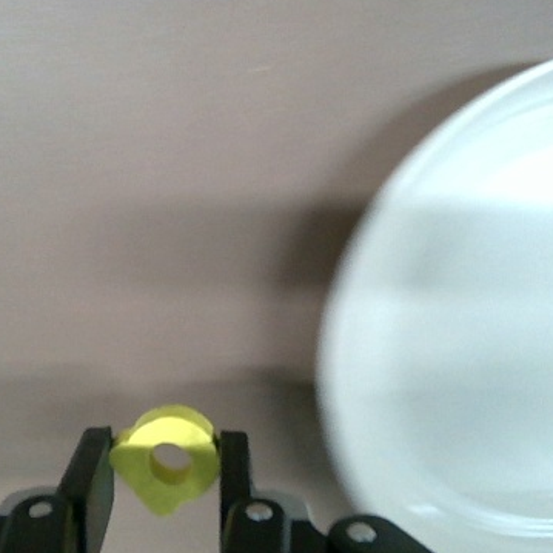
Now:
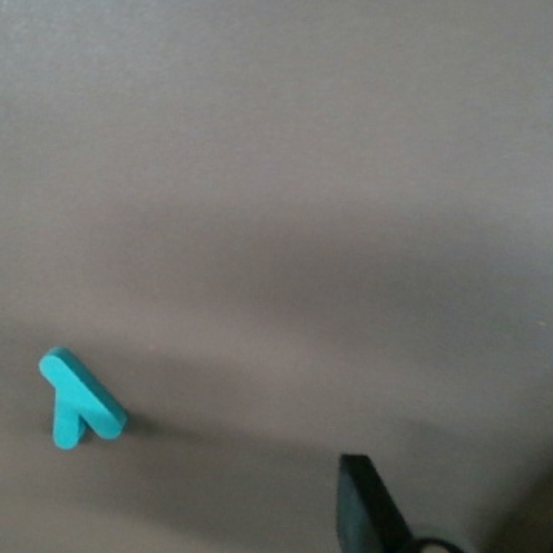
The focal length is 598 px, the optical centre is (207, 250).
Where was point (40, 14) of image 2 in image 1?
out of view
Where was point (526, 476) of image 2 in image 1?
[286, 226]
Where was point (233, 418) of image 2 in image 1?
[0, 235]
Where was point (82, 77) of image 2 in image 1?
out of view
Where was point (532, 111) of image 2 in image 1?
out of view
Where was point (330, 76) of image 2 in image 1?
out of view
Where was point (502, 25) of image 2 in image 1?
out of view
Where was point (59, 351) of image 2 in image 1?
out of view
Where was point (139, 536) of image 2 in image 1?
out of view
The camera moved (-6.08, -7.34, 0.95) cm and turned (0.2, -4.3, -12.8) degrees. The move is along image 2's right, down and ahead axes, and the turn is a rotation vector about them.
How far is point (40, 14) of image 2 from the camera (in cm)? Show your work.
Match in image 1: out of view, so can't triangulate
Estimated depth ≈ 17.8 cm
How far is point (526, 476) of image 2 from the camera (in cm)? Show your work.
Match in image 1: (286, 226)
Lens distortion: small
Corrected for the turn = (286, 226) rotated by (-0.2, 4.3, 12.8) degrees = (335, 251)
Shift in y = 251 − 476 = -225 px
Pixels from centre = 251 − 250 = 1 px
Depth = (focal length × move down − pixels from centre × move ahead) / shift = (598 × (-7.34) − 1 × 0.95) / (-225) = (-4389.32 − 0.95) / (-225) = -4390.27 / (-225) = 19.5 cm
